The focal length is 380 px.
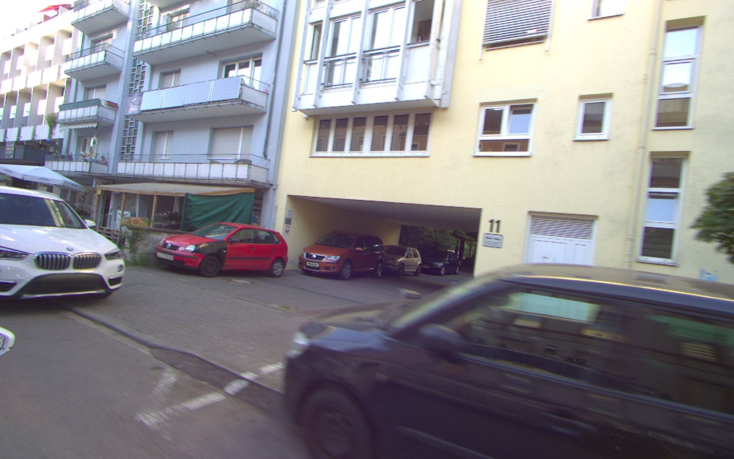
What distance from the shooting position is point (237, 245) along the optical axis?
10418 millimetres

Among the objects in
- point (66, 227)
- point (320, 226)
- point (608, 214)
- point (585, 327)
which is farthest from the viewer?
point (320, 226)

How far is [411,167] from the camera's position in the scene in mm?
11092

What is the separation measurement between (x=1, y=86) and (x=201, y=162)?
4663 cm

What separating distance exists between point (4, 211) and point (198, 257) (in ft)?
11.9

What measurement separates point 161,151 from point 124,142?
12.0ft

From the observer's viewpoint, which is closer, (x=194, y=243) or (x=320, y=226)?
(x=194, y=243)

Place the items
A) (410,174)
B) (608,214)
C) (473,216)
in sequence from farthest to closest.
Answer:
1. (473,216)
2. (410,174)
3. (608,214)

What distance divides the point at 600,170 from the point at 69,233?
34.4 feet

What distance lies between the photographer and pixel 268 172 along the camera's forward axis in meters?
13.9

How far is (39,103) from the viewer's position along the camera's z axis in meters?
38.9

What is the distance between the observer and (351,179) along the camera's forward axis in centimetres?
1215

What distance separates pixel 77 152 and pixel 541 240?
1013 inches

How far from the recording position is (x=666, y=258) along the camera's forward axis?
951cm

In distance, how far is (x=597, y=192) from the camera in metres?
8.70

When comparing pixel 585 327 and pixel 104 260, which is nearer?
pixel 585 327

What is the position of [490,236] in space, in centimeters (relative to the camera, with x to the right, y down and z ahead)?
(315, -7, 978)

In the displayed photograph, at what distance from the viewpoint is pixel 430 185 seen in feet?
35.4

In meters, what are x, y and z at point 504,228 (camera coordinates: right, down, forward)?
(3.48, -0.29, 9.67)

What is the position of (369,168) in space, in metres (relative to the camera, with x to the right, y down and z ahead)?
(0.03, -2.17, 11.84)

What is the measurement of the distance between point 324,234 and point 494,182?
7875 millimetres

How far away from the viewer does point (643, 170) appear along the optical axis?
8241 mm

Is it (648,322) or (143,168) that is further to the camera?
(143,168)
